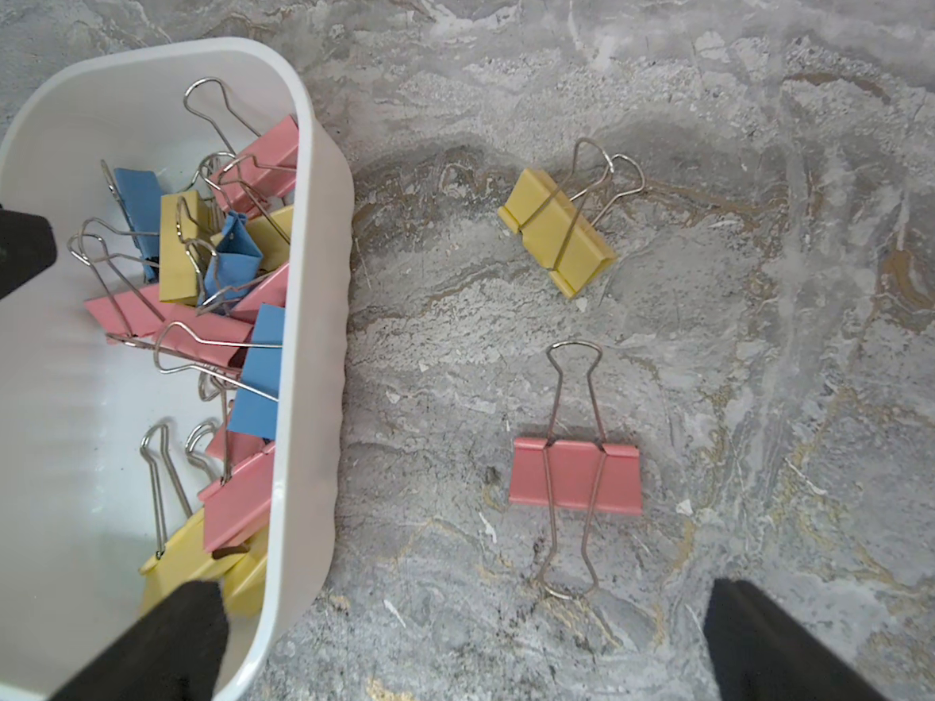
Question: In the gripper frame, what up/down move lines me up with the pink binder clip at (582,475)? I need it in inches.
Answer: 2.5 in down

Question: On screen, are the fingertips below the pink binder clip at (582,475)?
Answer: yes

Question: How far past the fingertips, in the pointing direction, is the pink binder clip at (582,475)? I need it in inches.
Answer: 3.9 in

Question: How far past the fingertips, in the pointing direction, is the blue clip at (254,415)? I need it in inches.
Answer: 4.5 in

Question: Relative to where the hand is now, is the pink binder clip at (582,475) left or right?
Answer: right

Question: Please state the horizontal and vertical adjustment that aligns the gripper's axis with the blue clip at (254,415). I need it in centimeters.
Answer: 9.0 cm to the left, 4.8 cm down

